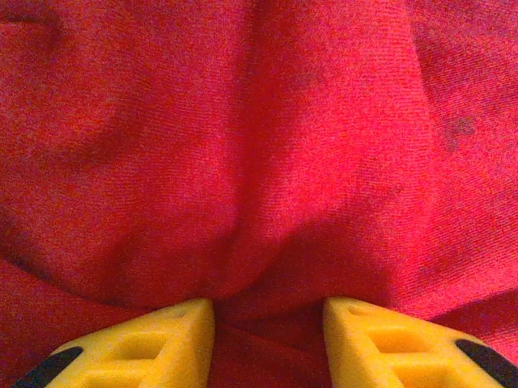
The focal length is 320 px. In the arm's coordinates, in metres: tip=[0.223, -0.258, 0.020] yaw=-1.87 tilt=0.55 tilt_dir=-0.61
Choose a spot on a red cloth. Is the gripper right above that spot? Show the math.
Red cloth: pixel (263, 158)
Going straight down, the gripper lands at: (267, 309)
Error right in the picture ≈ -0.005 m
Error up in the picture ≈ 0.042 m
Picture right, in the arm's axes = (cos(yaw), sin(yaw)) = (cos(-1.87), sin(-1.87)) = (-0.295, -0.956)
Picture up, in the arm's axes = (-sin(yaw), cos(yaw)) = (0.956, -0.295)
Move = error right * picture right + error up * picture up = -0.005 * (-0.295, -0.956) + 0.042 * (0.956, -0.295) = (0.042, -0.008) m
Goal = tip + move = (0.223, -0.258) + (0.042, -0.008) = (0.265, -0.266) m
Distance to move = sqrt(0.042^2 + (-0.008)^2) = 0.043 m
Lined up (within 0.02 m)? 0.043 >= 0.02, so no
